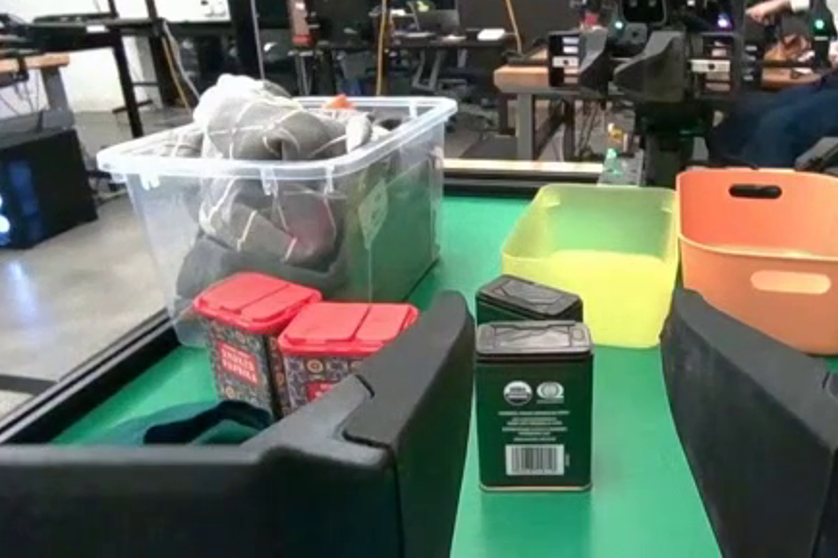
Is a leftward sweep from the image centre the one that risks meeting the teal cloth at column 213, row 421? yes
Which image half, left or right, should the arm drop a lid in so it is on the other side from the part of the teal cloth at column 213, row 421? right
